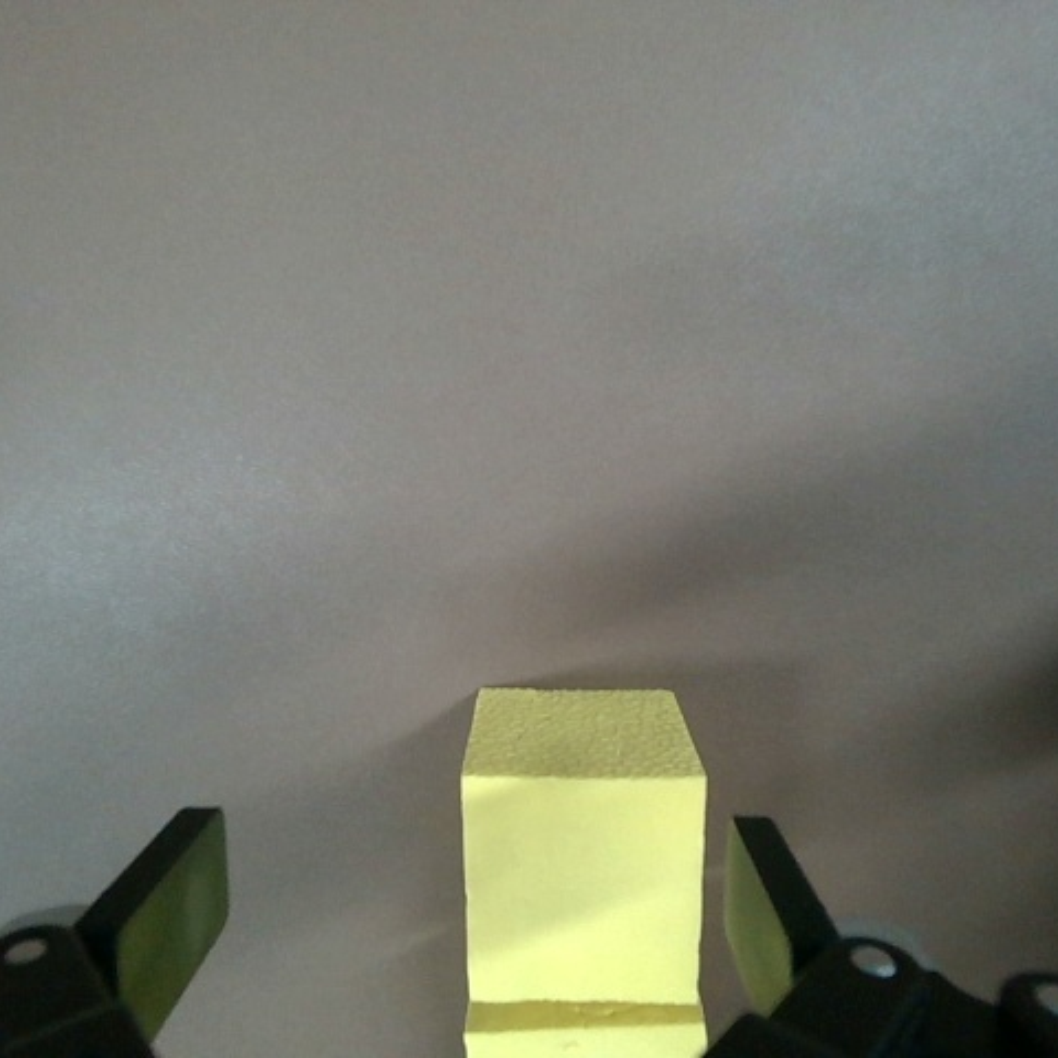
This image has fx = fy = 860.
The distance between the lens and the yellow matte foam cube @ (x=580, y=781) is 20.7 cm.
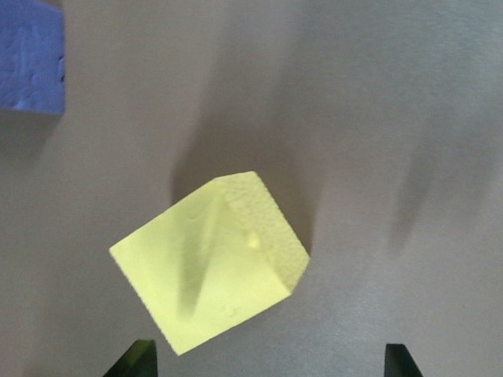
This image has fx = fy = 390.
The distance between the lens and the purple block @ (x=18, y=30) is 19.8 cm.
